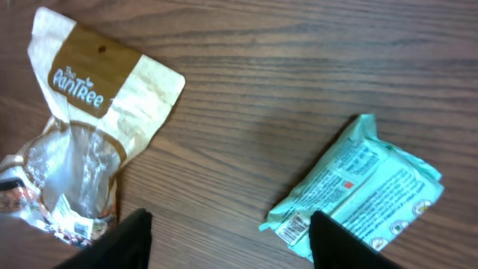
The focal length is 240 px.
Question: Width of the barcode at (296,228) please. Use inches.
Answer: 0.6 in

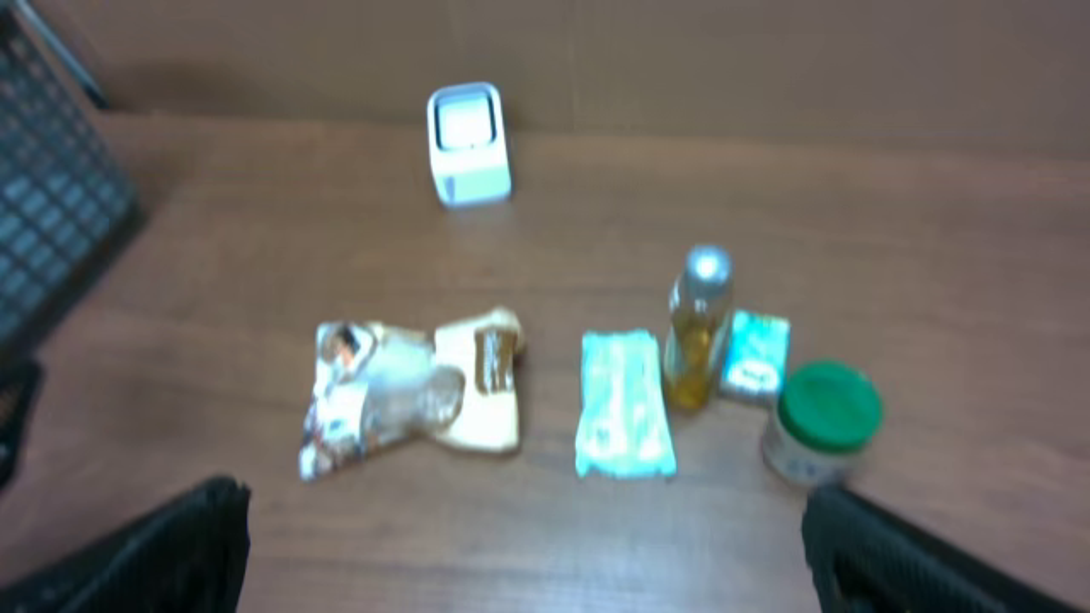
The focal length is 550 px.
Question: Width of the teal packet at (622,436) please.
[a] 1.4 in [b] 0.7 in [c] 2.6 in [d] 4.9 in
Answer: c

